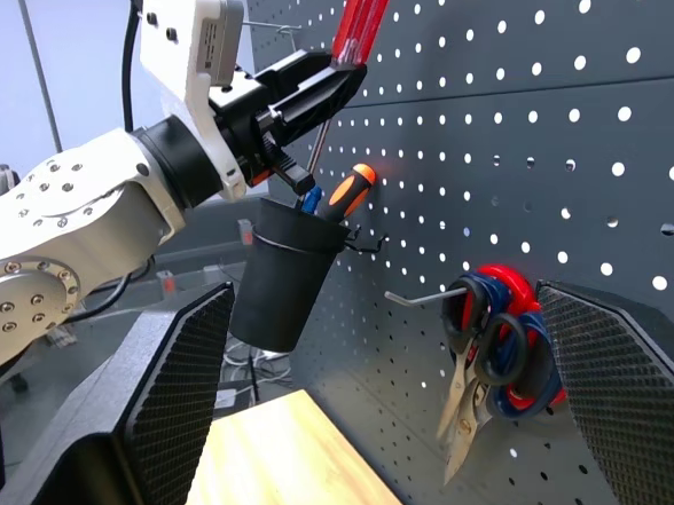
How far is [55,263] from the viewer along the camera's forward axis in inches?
8.05

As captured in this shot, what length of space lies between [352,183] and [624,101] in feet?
0.707

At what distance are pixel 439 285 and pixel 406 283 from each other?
44 millimetres

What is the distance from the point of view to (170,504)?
0.228ft

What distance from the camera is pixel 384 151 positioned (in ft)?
1.151

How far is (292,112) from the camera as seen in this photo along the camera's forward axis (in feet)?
0.887

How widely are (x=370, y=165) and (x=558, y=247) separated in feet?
0.602

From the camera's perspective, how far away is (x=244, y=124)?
25.6 centimetres

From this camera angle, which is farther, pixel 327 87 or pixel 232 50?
pixel 327 87

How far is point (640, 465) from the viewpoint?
0.233 feet

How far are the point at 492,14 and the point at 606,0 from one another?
0.064 meters

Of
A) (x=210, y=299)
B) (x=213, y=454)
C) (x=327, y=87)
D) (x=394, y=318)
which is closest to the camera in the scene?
(x=210, y=299)

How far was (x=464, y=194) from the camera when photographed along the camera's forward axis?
0.905ft

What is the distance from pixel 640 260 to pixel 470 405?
148 millimetres

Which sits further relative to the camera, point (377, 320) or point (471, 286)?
point (377, 320)

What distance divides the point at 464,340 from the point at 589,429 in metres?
0.182

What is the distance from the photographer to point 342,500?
17.55 inches

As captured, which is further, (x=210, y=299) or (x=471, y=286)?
(x=471, y=286)

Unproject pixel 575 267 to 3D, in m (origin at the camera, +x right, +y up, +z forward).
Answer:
(0.115, -0.007, 0.214)

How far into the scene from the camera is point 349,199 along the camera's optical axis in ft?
1.210

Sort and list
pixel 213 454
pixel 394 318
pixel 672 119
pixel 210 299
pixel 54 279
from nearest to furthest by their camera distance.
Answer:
pixel 210 299 < pixel 672 119 < pixel 54 279 < pixel 394 318 < pixel 213 454

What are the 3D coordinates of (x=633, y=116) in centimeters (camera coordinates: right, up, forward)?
(12.0, 5.5, 17.9)

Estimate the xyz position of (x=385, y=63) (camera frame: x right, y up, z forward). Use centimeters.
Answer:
(3.6, 13.9, 32.9)
